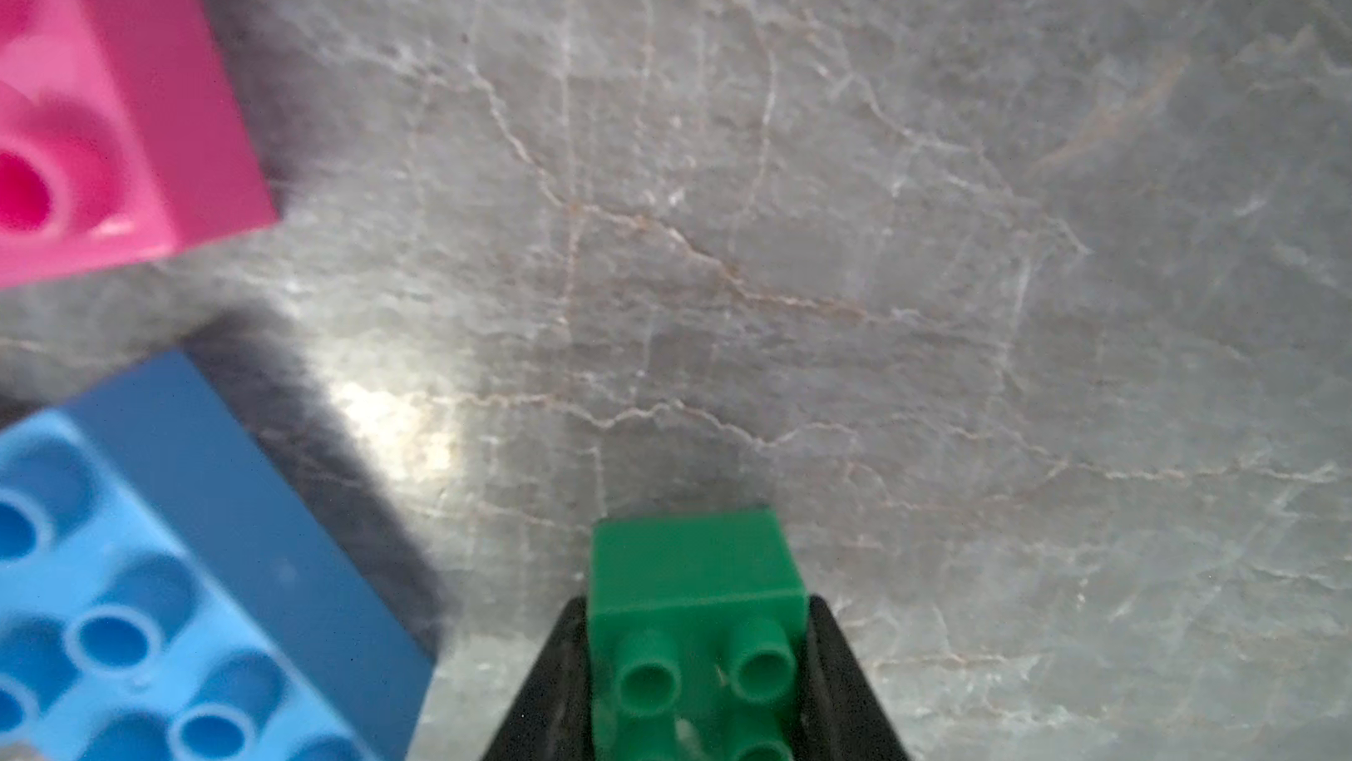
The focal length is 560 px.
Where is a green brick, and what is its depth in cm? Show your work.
Pixel: (696, 590)
Edges: (593, 670), (796, 670)
Size in pixels = 796 − 593 = 203 px
Physical size ≈ 2.9 cm
Depth = focal length × physical size ÷ size in pixels = 560 × 2.9 ÷ 203 = 8.0 cm
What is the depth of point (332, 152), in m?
0.073
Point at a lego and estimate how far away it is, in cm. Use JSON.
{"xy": [147, 625], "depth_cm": 6.2}
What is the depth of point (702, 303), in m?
0.086
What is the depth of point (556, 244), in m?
0.081
